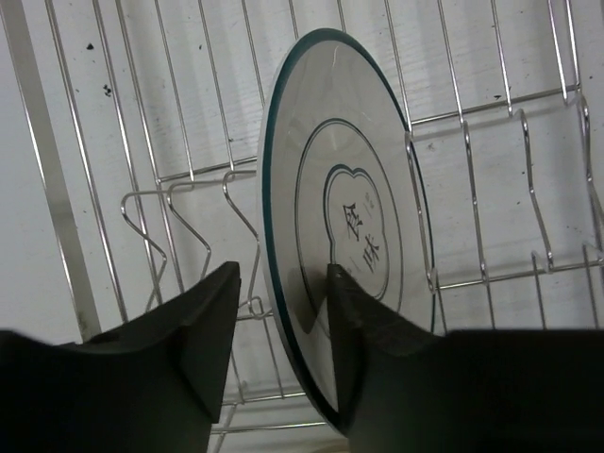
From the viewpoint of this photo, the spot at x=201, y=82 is 0.278 m away.
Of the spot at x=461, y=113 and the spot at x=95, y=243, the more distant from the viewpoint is the spot at x=95, y=243.
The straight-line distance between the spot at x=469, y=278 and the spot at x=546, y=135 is 0.109 m.
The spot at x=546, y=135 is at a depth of 0.246 m.
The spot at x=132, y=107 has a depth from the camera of 0.289 m.
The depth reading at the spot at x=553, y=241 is 0.252 m.
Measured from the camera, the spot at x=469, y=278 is 0.263 m away.
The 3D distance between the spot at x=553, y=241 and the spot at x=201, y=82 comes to 0.277 m.
